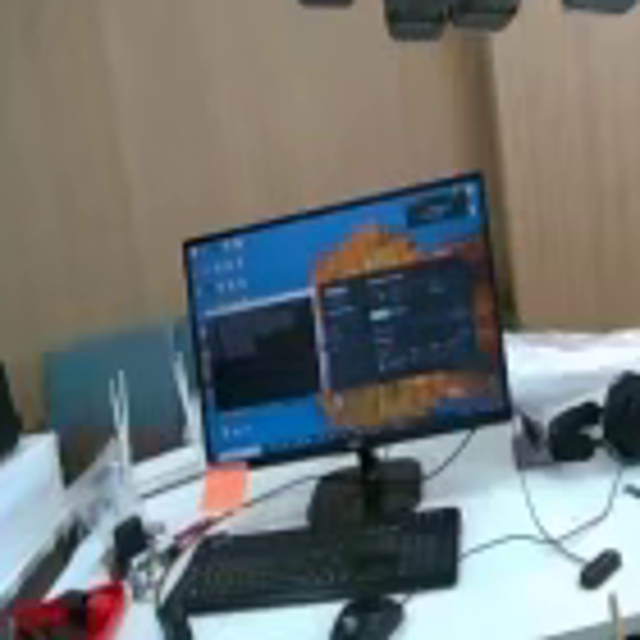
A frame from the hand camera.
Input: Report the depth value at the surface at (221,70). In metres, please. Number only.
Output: 2.591
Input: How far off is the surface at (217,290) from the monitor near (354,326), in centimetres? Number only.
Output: 25.2
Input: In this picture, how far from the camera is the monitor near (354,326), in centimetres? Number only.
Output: 108.3
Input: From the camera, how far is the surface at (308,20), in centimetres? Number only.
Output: 258.0
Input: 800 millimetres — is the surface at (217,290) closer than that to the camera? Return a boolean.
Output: false
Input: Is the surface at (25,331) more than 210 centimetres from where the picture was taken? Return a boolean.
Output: true
